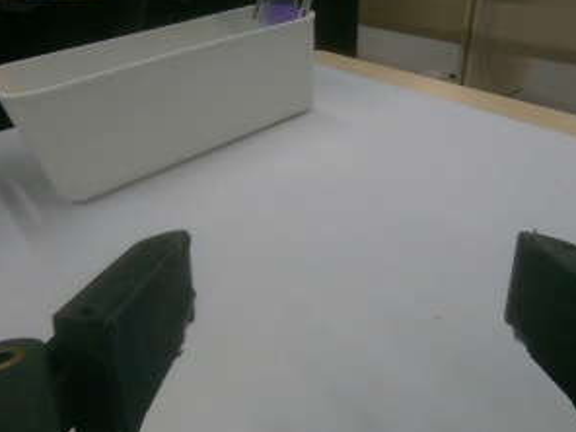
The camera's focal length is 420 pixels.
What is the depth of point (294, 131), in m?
0.408
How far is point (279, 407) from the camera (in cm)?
19.6
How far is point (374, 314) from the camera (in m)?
0.235
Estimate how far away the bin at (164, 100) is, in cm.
35.2
